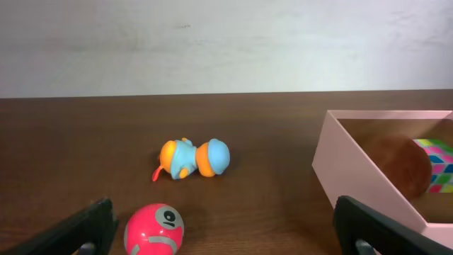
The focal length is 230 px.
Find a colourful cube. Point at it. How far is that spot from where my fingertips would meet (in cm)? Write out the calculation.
Where the fingertips would meet: at (224, 209), depth ≈ 9.5 cm
Colourful cube: at (439, 152), depth ≈ 31.9 cm
Forward = object depth − fingertip depth = 31.9 − 9.5 = 22.4 cm
Right of the fingertips ≈ 29.9 cm
Down from the fingertips ≈ 0.1 cm
Straight-line distance = √(forward² + right² + down²) = √(22.4² + 29.9² + 0.1²) = 37.4 cm
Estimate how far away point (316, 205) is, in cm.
30.8
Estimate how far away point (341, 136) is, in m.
0.286
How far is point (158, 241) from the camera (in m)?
0.210
